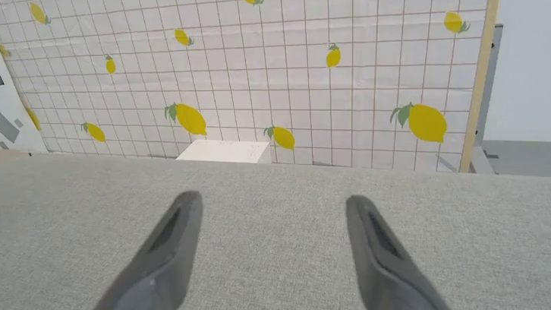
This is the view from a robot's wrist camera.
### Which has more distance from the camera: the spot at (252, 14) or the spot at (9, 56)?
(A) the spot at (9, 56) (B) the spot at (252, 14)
(A) the spot at (9, 56)

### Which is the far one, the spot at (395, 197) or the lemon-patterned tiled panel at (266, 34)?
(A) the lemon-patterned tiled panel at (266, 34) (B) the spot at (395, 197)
(A) the lemon-patterned tiled panel at (266, 34)

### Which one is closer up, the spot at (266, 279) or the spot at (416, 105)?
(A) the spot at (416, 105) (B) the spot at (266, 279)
(B) the spot at (266, 279)

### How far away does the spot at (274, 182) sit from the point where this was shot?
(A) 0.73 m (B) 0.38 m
(B) 0.38 m

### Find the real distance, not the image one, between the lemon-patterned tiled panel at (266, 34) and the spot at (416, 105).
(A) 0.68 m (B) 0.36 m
(B) 0.36 m

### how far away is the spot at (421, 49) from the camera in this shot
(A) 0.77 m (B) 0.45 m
(A) 0.77 m

